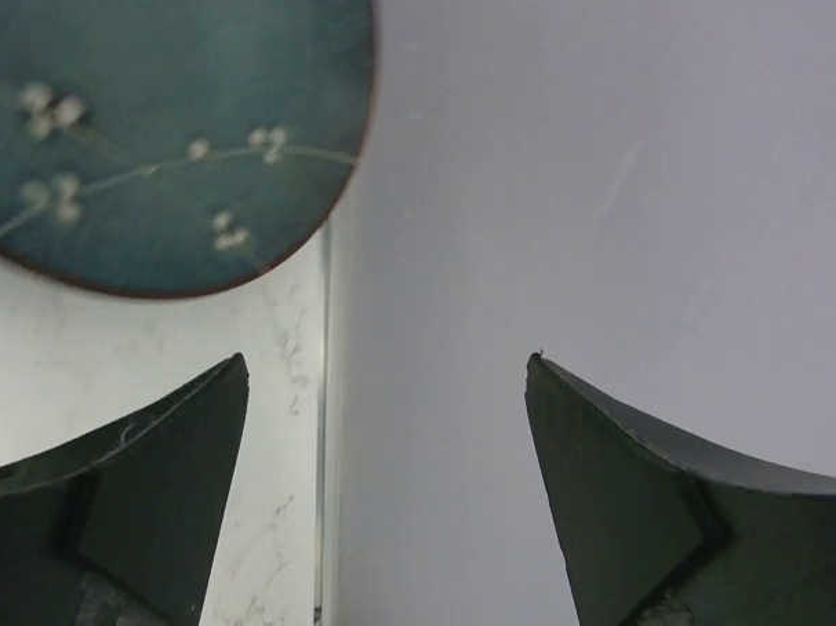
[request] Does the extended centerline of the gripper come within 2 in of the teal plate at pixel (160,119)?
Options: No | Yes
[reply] No
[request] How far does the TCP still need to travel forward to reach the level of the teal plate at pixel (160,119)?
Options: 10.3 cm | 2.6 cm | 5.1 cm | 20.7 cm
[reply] 10.3 cm
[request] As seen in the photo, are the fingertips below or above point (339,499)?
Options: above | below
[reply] above
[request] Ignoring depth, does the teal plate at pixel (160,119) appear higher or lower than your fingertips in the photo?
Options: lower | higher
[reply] higher
